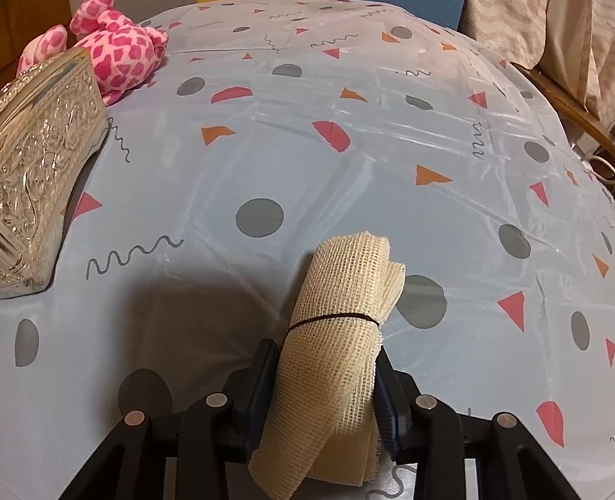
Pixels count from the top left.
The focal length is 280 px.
Q1. nearer the camera? the spot at pixel (167, 74) or the spot at pixel (407, 327)
A1. spot at pixel (407, 327)

Q2. The spot at pixel (457, 150) is how far from the camera? [cm]
A2. 21

Q3. What's the depth of the spot at pixel (247, 352) in this frame? [cm]
A3. 12

Q4. Is the spot at pixel (506, 280) or the spot at pixel (253, 398) the nearer one?
A4. spot at pixel (253, 398)

Q5. Work out how far the spot at pixel (322, 428) is from the camera's viewpoint. [cm]
A5. 8

Q6. Between the spot at pixel (247, 352) and the spot at pixel (457, 150), what's the distance? [cm]
A6. 23

